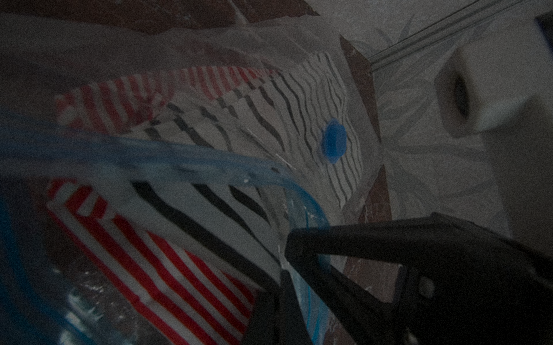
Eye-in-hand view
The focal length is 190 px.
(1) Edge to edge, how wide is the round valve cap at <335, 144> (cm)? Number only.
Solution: 3.7
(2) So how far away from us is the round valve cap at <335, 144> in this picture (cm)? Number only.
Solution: 26.5
